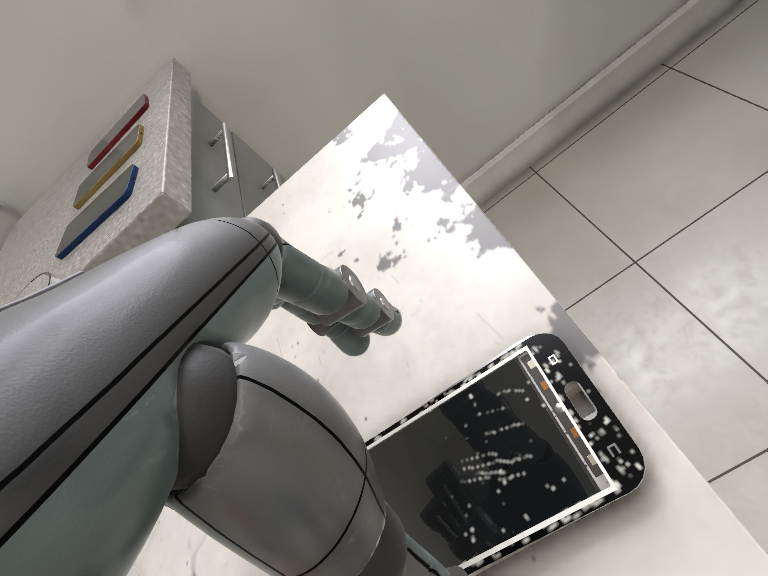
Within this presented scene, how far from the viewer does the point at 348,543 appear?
0.317 feet

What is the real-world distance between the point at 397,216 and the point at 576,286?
843mm

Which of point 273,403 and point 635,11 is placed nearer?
point 273,403

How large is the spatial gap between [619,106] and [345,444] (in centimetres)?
141.0

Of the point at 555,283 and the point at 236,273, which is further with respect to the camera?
the point at 555,283

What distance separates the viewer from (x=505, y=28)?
1.076 m

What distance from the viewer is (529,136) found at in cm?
126.8

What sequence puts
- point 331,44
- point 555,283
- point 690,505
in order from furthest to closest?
point 555,283, point 331,44, point 690,505

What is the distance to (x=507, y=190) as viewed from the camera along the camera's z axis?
4.384 ft

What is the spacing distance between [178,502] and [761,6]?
159.6cm

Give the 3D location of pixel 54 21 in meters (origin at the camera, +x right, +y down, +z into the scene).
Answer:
(-0.578, -0.468, 0.834)

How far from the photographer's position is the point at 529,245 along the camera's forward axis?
47.21 inches

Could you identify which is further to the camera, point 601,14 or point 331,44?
point 601,14

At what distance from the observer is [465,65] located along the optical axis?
43.48 inches

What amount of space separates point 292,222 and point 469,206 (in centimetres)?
18.2

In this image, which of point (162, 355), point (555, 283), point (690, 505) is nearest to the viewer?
point (162, 355)

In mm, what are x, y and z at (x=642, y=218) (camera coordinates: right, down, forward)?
(575, -154, 1056)

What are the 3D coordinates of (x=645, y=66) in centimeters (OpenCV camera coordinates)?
(67.8, -57.5, 123.3)

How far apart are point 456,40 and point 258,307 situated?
1114mm

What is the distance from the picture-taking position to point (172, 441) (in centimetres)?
7.4

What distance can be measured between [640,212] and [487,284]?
3.182 ft

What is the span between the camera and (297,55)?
3.232 ft

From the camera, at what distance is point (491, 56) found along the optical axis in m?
1.109
